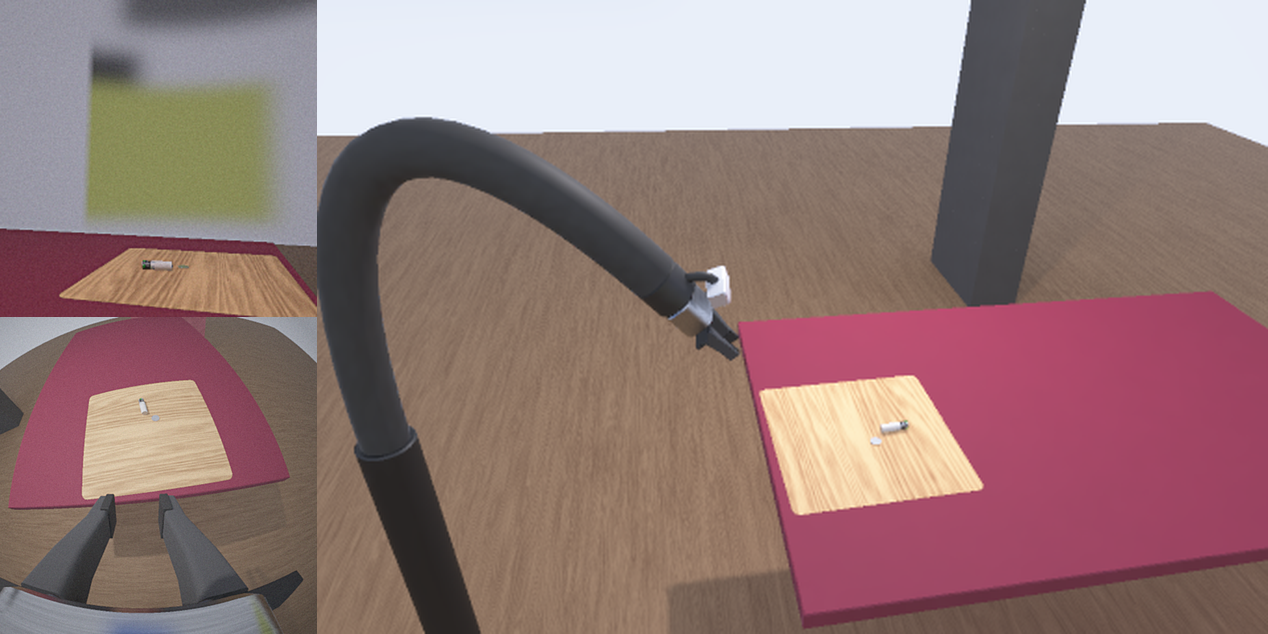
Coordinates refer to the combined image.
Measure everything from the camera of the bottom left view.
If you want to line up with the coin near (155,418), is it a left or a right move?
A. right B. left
A
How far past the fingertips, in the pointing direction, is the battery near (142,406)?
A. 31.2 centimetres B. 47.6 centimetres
A
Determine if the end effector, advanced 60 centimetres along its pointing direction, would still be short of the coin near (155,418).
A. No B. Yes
A
